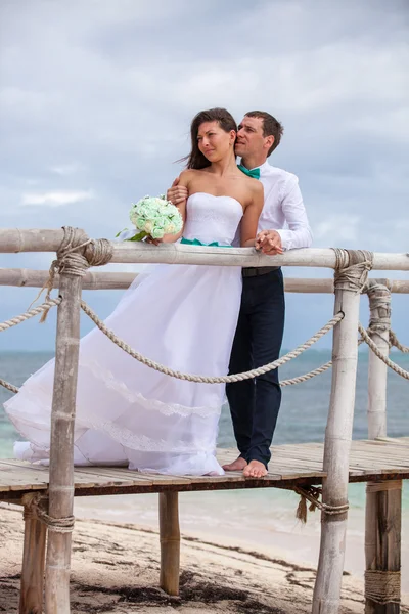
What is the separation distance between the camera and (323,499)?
4.97m

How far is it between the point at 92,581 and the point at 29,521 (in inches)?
75.4

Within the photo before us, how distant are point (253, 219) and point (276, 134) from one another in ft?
1.57

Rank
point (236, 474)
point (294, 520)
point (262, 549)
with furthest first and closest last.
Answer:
point (294, 520) > point (262, 549) > point (236, 474)

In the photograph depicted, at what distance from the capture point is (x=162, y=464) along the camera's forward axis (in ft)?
15.3

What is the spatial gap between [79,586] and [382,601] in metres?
1.89

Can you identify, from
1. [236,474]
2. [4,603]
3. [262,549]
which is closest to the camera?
[236,474]

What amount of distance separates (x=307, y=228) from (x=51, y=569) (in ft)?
6.59

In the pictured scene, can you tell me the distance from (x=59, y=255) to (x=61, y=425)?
0.71m

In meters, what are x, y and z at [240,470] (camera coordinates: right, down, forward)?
(0.18, 0.81, 4.82)

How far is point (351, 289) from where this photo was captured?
4.93 metres

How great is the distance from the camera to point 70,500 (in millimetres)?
4094

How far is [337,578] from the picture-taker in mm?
4934

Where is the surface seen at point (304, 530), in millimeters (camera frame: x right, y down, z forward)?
(1168, 2617, 11406)

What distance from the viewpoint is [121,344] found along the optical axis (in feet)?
14.1

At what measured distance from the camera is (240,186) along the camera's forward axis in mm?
4727

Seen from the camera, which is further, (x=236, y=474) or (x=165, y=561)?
(x=165, y=561)

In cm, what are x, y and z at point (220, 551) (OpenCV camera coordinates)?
(15, 228, 910)

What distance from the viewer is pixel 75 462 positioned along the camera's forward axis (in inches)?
187

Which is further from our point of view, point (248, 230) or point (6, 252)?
point (248, 230)

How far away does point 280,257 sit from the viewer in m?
4.68

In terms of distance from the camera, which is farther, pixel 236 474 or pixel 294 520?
pixel 294 520

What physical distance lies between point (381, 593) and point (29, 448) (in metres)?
2.46
